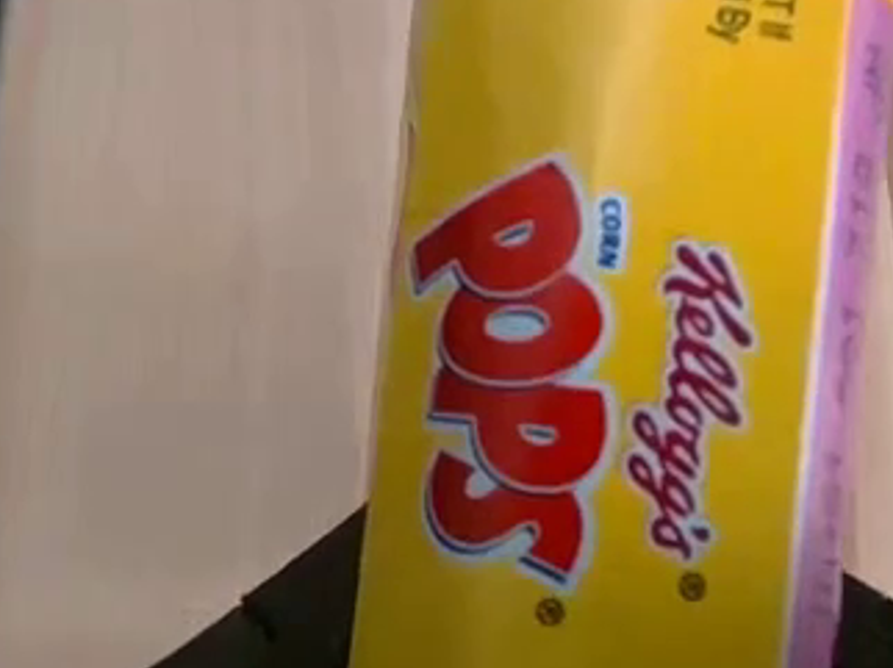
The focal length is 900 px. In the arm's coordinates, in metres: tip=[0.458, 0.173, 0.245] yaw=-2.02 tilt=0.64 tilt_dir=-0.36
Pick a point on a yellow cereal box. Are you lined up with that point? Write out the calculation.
Yellow cereal box: at (625, 397)
Going straight down, the gripper lands at: (548, 524)
Gap right in the picture ≈ 0.005 m
Gap up in the picture ≈ 0.004 m
Picture right, in the arm's axes = (cos(yaw), sin(yaw)) = (cos(-2.02), sin(-2.02)) = (-0.434, -0.901)
Picture up, in the arm's axes = (-sin(yaw), cos(yaw)) = (0.901, -0.434)
Move = gap right × picture right + gap up × picture up = 0.005 × (-0.434, -0.901) + 0.004 × (0.901, -0.434) = (0.001, -0.006) m
Goal = tip + move = (0.458, 0.173) + (0.001, -0.006) = (0.459, 0.167) m
Distance to move = √(0.001² + (-0.006)²) = 0.006 m
Lined up (within 0.02 m)? 0.006 < 0.02, so yes
